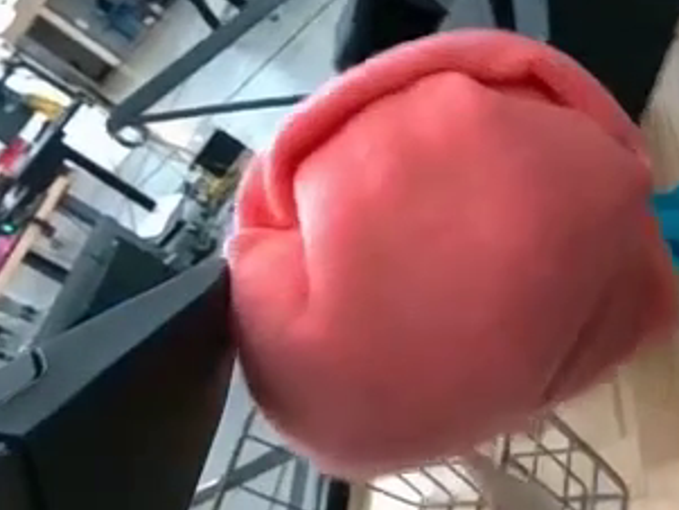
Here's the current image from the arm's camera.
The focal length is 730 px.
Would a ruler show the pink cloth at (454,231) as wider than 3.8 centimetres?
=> yes
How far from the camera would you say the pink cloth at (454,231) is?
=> 9.3 centimetres
